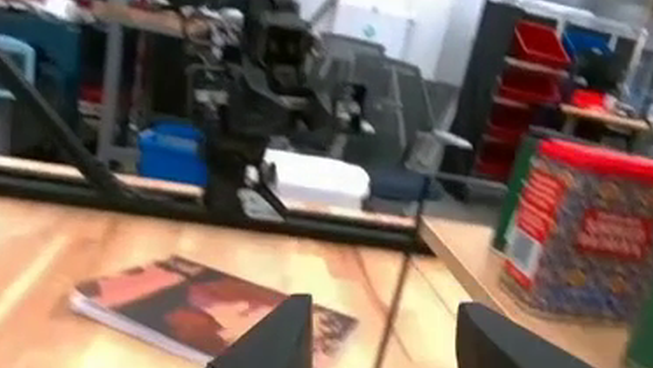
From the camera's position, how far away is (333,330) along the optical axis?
1.701 feet

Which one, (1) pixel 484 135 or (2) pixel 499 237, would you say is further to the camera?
(1) pixel 484 135

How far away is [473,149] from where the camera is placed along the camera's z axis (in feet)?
15.453

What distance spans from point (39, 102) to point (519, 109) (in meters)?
4.459

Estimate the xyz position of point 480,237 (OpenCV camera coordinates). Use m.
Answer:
(0.108, 0.038, 0.392)

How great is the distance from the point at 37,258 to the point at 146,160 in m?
1.622

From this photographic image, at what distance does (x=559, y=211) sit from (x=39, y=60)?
2.534 metres

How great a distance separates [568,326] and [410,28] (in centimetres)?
501.4

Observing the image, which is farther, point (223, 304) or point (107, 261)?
point (107, 261)

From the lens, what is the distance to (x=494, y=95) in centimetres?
461.1

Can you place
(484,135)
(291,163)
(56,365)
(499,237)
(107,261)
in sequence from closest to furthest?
(499,237) → (56,365) → (107,261) → (291,163) → (484,135)

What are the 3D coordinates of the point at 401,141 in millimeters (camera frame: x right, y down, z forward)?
(443, -245, 3337)

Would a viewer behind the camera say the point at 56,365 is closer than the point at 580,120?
Yes

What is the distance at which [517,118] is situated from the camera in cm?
469.8

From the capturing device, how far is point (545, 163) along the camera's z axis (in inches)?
10.91

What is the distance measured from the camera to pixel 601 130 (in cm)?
392.4

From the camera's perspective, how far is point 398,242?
2.634 feet

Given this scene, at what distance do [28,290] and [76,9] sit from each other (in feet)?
7.309

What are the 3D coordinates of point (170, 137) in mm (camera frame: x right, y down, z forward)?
(-607, -177, 2238)

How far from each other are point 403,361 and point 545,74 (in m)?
4.548

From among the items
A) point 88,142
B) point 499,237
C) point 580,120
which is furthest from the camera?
point 580,120

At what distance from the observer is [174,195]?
79.6 centimetres

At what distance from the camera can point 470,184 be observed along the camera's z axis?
4.864m
